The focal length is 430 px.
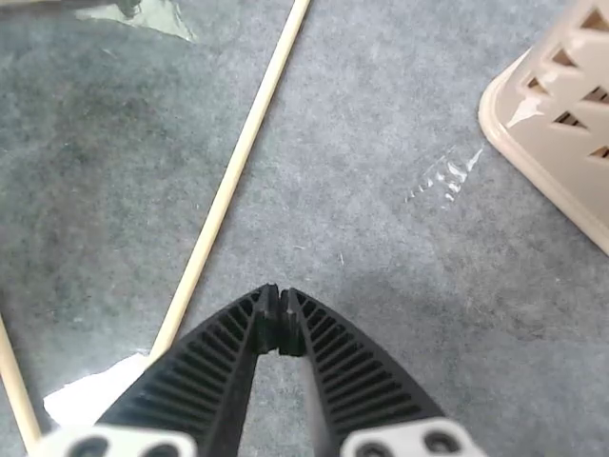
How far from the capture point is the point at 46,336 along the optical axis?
0.16 meters

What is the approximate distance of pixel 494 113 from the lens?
0.550 feet

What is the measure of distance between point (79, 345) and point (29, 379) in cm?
2.2

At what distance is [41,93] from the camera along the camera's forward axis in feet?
0.59

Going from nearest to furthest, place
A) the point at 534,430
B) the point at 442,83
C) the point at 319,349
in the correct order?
1. the point at 319,349
2. the point at 534,430
3. the point at 442,83

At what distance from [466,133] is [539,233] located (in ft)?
0.16

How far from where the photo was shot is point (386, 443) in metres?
0.07

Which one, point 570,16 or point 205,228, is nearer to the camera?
point 570,16

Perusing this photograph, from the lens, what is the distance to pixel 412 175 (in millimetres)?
172

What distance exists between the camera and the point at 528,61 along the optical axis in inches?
5.59

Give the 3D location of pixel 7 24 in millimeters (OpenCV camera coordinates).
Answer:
(-134, -90, 186)

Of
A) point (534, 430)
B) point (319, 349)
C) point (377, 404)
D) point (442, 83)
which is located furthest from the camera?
point (442, 83)

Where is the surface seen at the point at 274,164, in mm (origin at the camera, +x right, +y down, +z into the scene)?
(-16, -26, 173)

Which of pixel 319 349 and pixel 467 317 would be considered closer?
pixel 319 349

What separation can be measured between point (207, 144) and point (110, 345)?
86 millimetres

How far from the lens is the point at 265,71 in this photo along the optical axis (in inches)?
7.11

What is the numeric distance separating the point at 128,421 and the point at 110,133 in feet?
0.43

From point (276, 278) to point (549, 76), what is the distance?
4.46 inches

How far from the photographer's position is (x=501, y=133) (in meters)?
0.17

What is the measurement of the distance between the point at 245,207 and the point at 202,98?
0.05m

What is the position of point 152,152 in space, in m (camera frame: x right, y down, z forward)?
(-0.065, -0.031, 0.174)

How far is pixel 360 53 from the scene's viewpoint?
0.18 meters

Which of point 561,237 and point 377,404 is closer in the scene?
point 377,404
